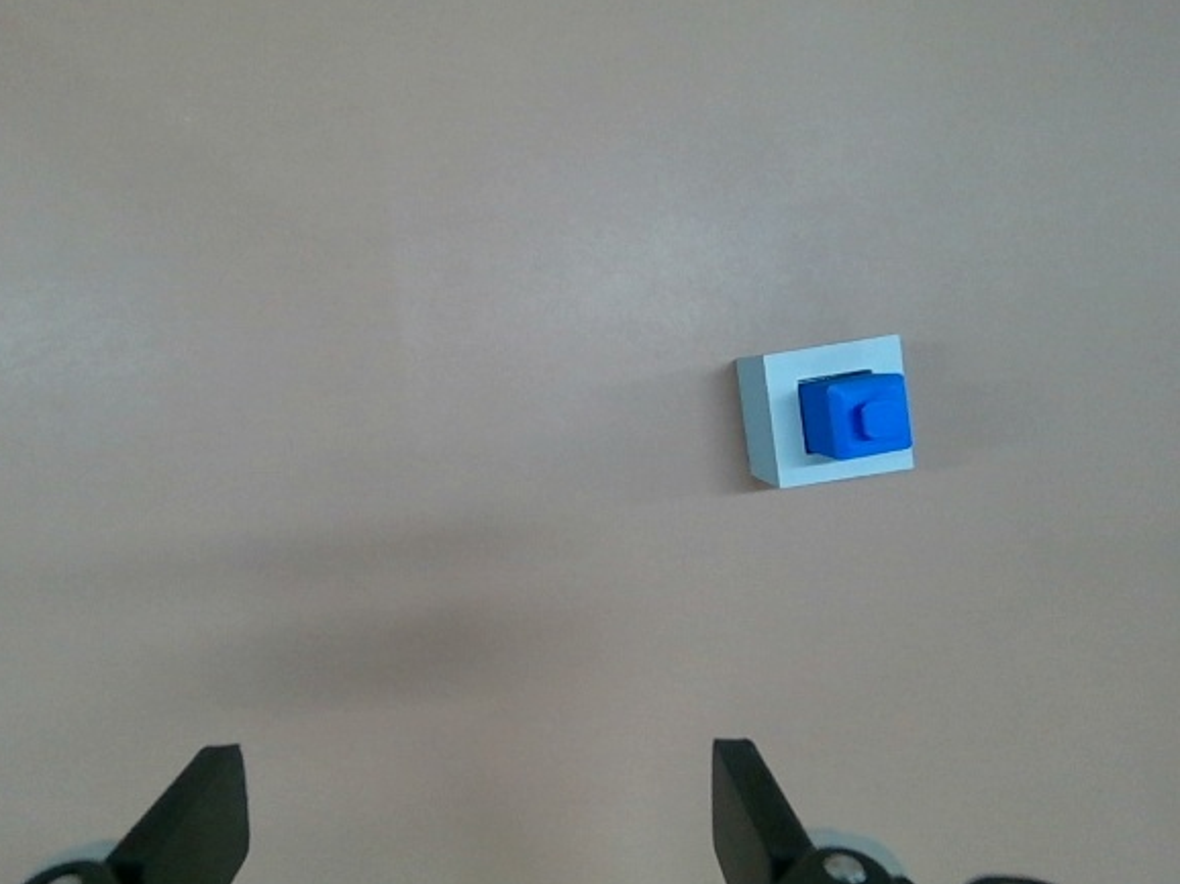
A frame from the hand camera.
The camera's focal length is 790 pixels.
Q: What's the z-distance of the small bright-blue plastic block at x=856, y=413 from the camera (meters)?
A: 0.460
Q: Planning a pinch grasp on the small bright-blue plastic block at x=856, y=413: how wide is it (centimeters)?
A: 6.6
